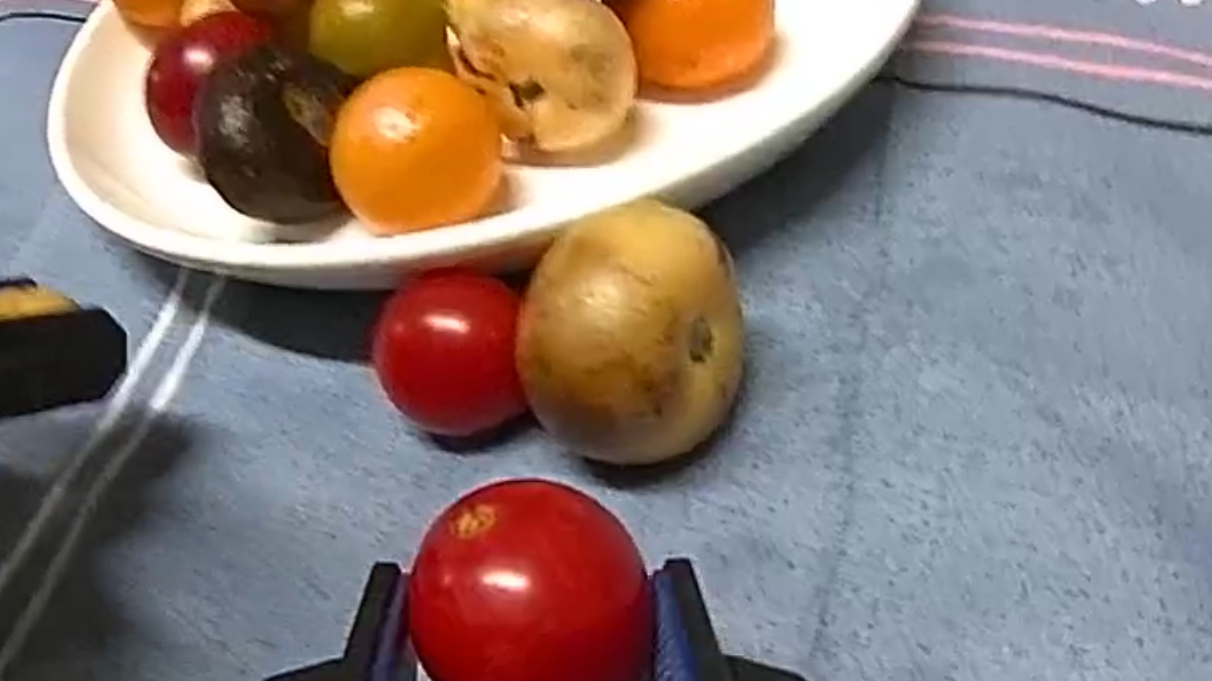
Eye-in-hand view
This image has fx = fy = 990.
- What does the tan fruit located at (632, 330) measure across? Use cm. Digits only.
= 4.0
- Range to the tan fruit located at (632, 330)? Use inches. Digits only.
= 6.1
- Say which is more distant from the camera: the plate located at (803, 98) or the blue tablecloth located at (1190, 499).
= plate
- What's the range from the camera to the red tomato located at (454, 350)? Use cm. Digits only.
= 17.9
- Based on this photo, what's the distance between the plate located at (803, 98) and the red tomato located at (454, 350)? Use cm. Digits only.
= 8.5
